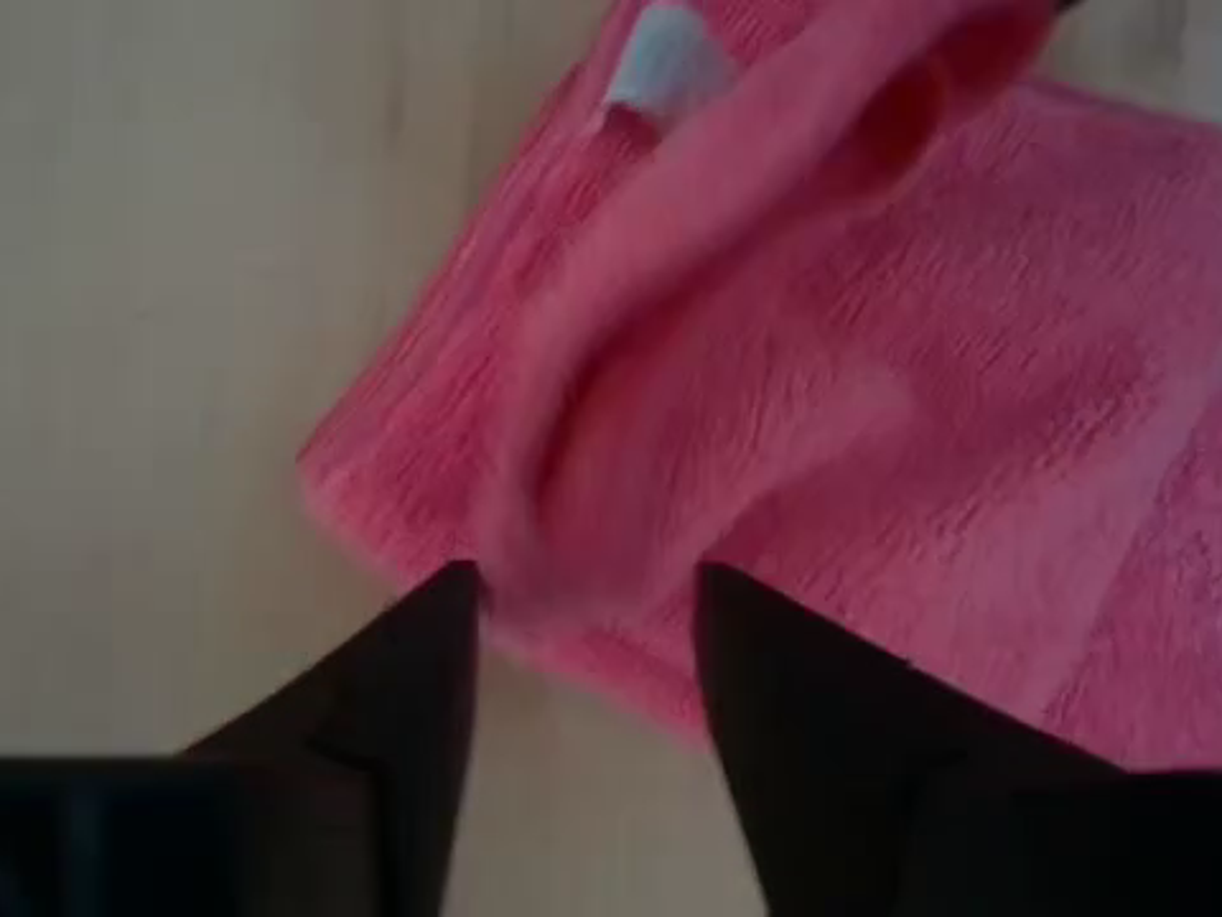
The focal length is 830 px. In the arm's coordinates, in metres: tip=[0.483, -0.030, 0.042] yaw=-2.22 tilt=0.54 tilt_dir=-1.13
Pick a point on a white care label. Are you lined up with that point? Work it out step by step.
White care label: pixel (675, 67)
Spot straight below the gripper: (555, 604)
Error right in the image ≈ 0.020 m
Error up in the image ≈ 0.089 m
Image right, in the arm's axes = (cos(yaw), sin(yaw)) = (cos(-2.22), sin(-2.22)) = (-0.605, -0.797)
Image up, in the arm's axes = (-sin(yaw), cos(yaw)) = (0.797, -0.605)
Move = error right × image right + error up × image up = 0.020 × (-0.605, -0.797) + 0.089 × (0.797, -0.605) = (0.059, -0.070) m
New position = tip + move = (0.483, -0.030) + (0.059, -0.070) = (0.542, -0.100) m
Length of the move = √(0.059² + (-0.070)²) = 0.092 m
Lined up (within 0.02 m)? 0.092 ≥ 0.02, so no
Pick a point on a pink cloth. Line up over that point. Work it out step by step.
Pink cloth: pixel (810, 345)
Spot straight below the gripper: (555, 604)
Error right in the image ≈ 0.047 m
Error up in the image ≈ 0.044 m
Image right, in the arm's axes = (cos(yaw), sin(yaw)) = (cos(-2.22), sin(-2.22)) = (-0.605, -0.797)
Image up, in the arm's axes = (-sin(yaw), cos(yaw)) = (0.797, -0.605)
Move = error right × image right + error up × image up = 0.047 × (-0.605, -0.797) + 0.044 × (0.797, -0.605) = (0.007, -0.064) m
New position = tip + move = (0.483, -0.030) + (0.007, -0.064) = (0.490, -0.094) m
Length of the move = √(0.007² + (-0.064)²) = 0.064 m
Lined up to begin with (within 0.02 m)? 0.064 ≥ 0.02, so no
